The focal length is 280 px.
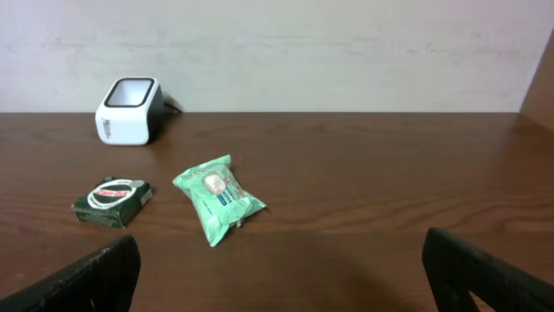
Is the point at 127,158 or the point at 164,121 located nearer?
the point at 127,158

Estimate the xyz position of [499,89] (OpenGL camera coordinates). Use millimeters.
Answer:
(481, 140, -596)

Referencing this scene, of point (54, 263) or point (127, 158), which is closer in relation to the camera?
point (54, 263)

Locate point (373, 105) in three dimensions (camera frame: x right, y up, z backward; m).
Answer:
(0.215, 0.107, -0.608)

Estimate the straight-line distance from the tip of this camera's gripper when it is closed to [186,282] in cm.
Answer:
20.5

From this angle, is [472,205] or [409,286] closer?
[409,286]

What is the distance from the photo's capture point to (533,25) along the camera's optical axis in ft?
1.750

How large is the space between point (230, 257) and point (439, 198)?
0.278 m

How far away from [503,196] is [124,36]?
676mm

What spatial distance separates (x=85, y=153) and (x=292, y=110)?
1.294 feet

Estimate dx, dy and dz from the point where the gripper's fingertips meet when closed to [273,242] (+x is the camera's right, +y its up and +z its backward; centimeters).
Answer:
(-0.1, -6.0, -21.0)

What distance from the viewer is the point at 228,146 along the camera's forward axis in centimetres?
48.4

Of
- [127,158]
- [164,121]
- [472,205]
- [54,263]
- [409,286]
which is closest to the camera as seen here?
[409,286]

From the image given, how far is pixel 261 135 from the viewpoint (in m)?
0.520

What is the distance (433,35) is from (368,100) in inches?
6.56

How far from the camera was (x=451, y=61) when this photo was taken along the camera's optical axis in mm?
564

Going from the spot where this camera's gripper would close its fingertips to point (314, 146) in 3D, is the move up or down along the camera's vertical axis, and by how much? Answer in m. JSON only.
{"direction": "up", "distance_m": 0.048}

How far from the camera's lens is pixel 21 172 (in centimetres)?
41.3

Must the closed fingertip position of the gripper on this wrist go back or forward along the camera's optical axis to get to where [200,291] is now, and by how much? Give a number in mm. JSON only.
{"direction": "forward", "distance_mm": 160}

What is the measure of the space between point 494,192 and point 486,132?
8.50 inches

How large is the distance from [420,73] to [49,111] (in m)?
0.795

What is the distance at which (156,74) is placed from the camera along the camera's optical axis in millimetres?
568

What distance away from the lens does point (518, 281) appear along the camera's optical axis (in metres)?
0.061

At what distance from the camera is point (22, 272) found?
0.270m

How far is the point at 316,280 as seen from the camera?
0.868 ft

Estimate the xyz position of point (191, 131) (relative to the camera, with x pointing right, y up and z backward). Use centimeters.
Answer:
(-15.7, 4.5, -53.3)

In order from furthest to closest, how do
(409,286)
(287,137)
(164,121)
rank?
1. (164,121)
2. (287,137)
3. (409,286)
